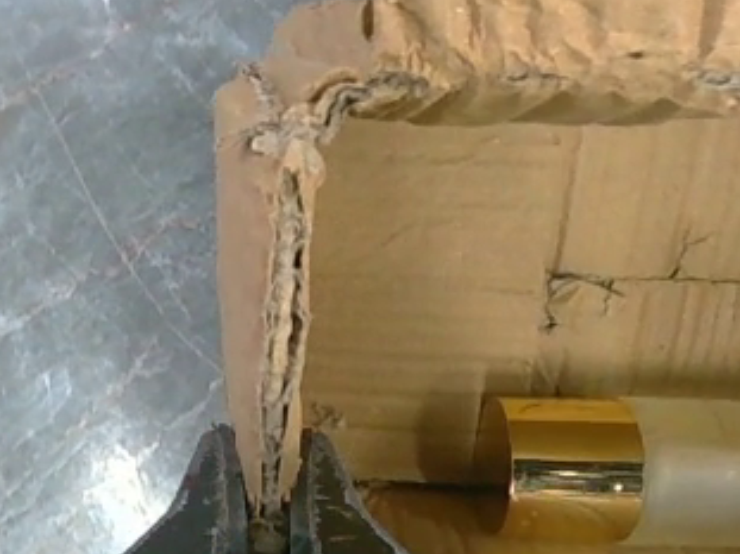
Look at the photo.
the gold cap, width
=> 48 mm
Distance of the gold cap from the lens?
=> 255 mm
